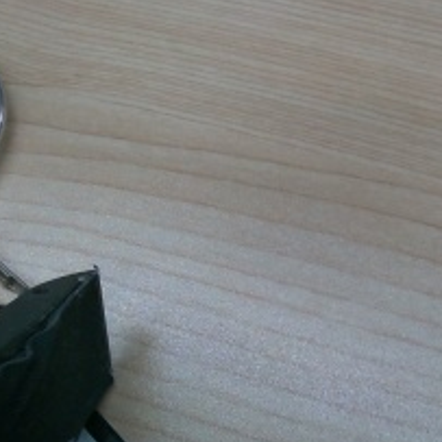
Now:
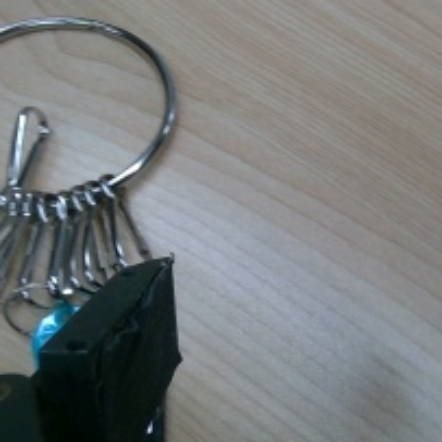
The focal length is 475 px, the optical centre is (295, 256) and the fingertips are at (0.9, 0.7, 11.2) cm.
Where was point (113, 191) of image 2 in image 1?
out of view
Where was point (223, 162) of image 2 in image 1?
[88, 147]
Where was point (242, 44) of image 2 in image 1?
[82, 13]
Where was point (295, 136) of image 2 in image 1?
[174, 91]
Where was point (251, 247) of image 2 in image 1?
[153, 238]
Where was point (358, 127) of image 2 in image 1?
[251, 60]
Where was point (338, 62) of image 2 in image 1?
out of view
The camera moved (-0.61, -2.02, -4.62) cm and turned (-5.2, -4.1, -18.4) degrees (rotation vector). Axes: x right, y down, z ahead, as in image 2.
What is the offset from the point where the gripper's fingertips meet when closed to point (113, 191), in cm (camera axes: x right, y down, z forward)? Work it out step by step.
In image 1: out of view, so can't triangulate
Depth by eye ≈ 15.9 cm
Right of the camera = (x - centre x) × depth / focal length = (113 - 295) × 15.9 / 475 = -6.1 cm
Down from the camera = (y - centre y) × depth / focal length = (191 - 256) × 15.9 / 475 = -2.2 cm
From the fingertips = (right, down, depth) - fingertips = (-6.1, -2.2, 15.9) - (0.9, 0.7, 11.2) = (-7.0, -2.9, 4.7) cm
Is that point where the fingertips would close? no
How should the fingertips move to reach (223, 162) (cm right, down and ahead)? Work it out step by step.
In image 1: (88, 147)
Lens distortion: small
Without the rotation = (88, 147) rotated by (5.2, 4.1, 18.4) degrees = (173, 49)
Parallax in y = 49 - 162 = -113 px
Pixels from centre = 49 - 256 = -207 px
Depth = (focal length × move down - pixels from centre × move ahead) / parallax = (475 × (-2.02) - (-207) × (-4.62)) / (-113) = (-959.5 - 956.34) / (-113) = -1915.84 / (-113) = 17.0 cm
Right of the camera = (x - centre x) × depth / focal length = (223 - 295) × 17.0 / 475 = -2.6 cm
Down from the camera = (y - centre y) × depth / focal length = (162 - 256) × 17.0 / 475 = -3.4 cm
From the fingertips = (right, down, depth) - fingertips = (-2.6, -3.4, 17.0) - (0.9, 0.7, 11.2) = (-3.5, -4.1, 5.8) cm
Is that point where the fingertips would close? no
